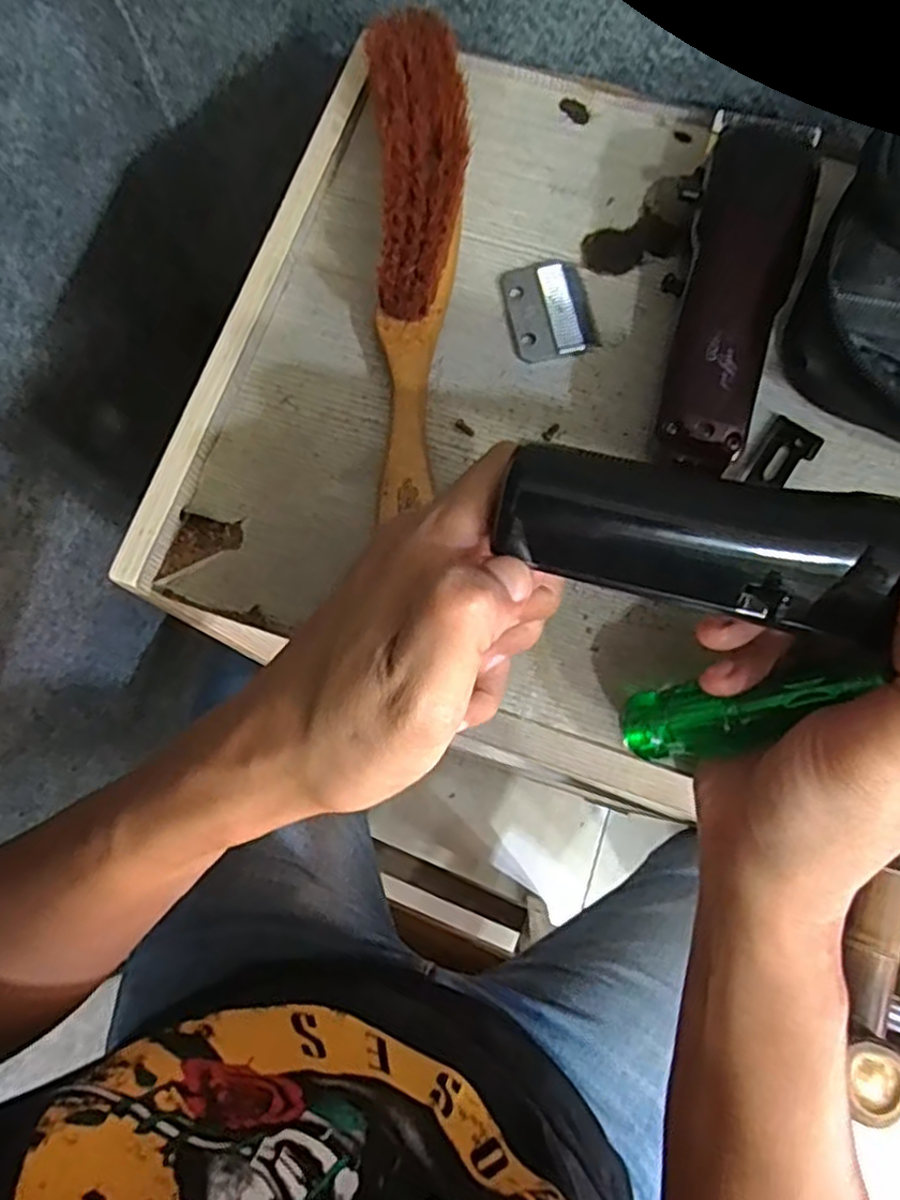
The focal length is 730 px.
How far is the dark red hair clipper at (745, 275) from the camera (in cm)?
30.7
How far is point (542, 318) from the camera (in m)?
0.328
